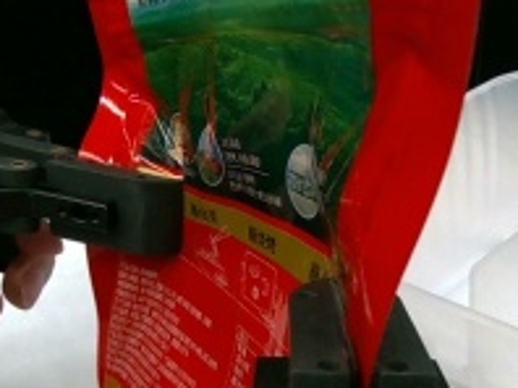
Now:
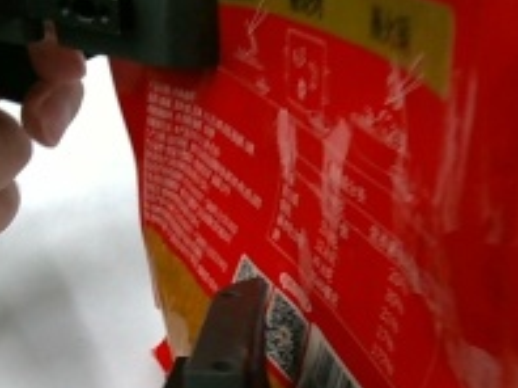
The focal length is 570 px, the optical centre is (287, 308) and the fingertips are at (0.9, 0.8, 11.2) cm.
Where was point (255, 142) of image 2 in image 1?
[212, 319]
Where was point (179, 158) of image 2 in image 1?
[141, 321]
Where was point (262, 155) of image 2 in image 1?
[219, 329]
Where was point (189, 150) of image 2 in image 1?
[151, 316]
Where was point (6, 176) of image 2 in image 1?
out of view
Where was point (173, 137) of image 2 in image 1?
[137, 305]
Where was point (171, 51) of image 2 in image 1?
[144, 243]
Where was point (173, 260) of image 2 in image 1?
out of view
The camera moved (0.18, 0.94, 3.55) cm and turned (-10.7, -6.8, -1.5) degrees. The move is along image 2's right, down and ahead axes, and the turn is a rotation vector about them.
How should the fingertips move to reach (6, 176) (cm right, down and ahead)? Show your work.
Same point in image 1: out of view, so can't triangulate
Depth ~ 18.8 cm
Right of the camera = (x - centre x) * depth / focal length = (6 - 287) * 18.8 / 570 = -9.3 cm
Down from the camera = (y - centre y) * depth / focal length = (176 - 308) * 18.8 / 570 = -4.4 cm
From the fingertips = (right, down, depth) - fingertips = (-9.3, -4.4, 18.8) - (0.9, 0.8, 11.2) = (-10.2, -5.2, 7.6) cm
Between the fingers? no
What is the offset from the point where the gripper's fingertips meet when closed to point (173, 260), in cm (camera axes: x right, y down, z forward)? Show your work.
Same point in image 1: out of view, so can't triangulate
Depth ~ 16.7 cm
Right of the camera = (x - centre x) * depth / focal length = (173 - 287) * 16.7 / 570 = -3.3 cm
Down from the camera = (y - centre y) * depth / focal length = (260 - 308) * 16.7 / 570 = -1.4 cm
From the fingertips = (right, down, depth) - fingertips = (-3.3, -1.4, 16.7) - (0.9, 0.8, 11.2) = (-4.2, -2.2, 5.5) cm
Between the fingers? no
